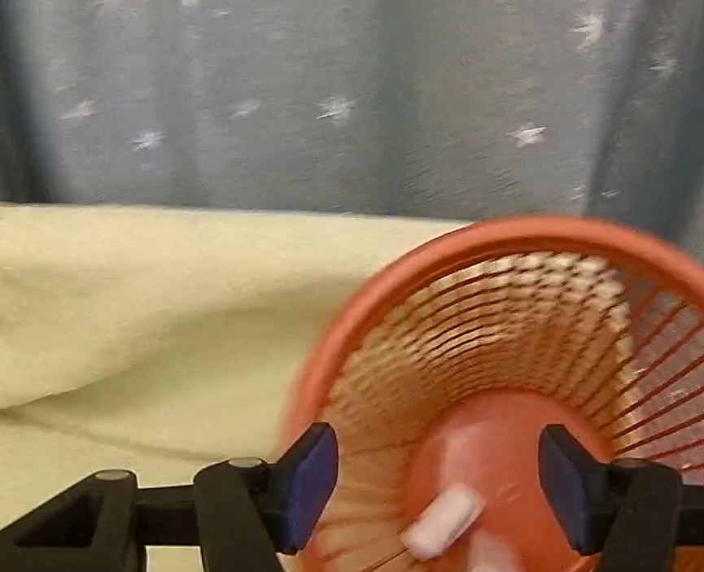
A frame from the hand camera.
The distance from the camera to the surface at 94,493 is 0.089 meters.
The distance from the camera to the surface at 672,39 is 0.419 meters.
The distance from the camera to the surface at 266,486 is 0.104 meters.
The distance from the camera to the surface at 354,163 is 0.490 meters.
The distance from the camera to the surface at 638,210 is 0.514 meters.
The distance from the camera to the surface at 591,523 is 0.091 meters.
